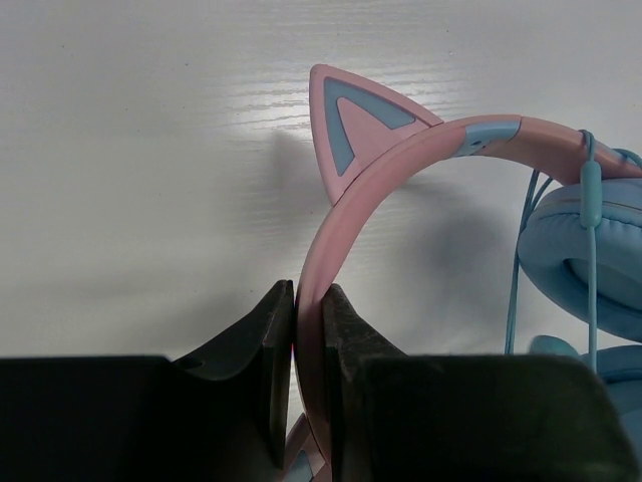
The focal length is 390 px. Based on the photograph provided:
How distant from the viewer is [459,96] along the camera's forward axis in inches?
8.66

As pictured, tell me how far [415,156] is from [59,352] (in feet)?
0.604

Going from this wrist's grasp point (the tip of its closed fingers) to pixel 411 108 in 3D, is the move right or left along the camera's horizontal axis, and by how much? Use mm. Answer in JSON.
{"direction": "right", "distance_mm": 39}

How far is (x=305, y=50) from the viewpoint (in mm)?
198

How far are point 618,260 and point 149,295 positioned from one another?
197 mm

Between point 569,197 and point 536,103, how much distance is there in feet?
0.375

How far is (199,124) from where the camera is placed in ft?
0.620

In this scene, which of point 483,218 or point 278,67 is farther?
point 483,218

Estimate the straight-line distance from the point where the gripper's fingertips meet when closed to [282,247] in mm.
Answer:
60

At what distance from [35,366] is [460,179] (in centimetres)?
22.3

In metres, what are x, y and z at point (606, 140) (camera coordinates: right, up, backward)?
(0.179, 0.067, -0.246)

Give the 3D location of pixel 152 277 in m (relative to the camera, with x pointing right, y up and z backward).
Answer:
(-0.084, -0.015, -0.191)

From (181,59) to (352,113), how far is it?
0.098 metres

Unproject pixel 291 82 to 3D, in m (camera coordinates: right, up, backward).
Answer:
(-0.016, 0.083, -0.198)

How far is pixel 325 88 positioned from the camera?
142 millimetres

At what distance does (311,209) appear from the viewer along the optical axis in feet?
0.677

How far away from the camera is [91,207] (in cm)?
18.2

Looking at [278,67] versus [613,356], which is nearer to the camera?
[613,356]

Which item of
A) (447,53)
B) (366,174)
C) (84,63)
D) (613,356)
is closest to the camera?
(366,174)

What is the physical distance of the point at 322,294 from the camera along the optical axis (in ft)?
0.423

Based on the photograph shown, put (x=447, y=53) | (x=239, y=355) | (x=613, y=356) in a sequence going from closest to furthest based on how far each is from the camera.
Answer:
(x=239, y=355)
(x=613, y=356)
(x=447, y=53)

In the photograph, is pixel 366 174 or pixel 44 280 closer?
pixel 366 174

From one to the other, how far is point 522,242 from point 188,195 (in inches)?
6.11

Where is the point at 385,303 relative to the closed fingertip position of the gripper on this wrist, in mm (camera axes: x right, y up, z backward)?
(41, -16, -72)

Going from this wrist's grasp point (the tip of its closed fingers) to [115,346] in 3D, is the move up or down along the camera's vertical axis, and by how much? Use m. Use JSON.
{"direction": "down", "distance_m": 0.033}

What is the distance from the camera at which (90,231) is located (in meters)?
0.182

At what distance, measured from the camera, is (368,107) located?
143 mm
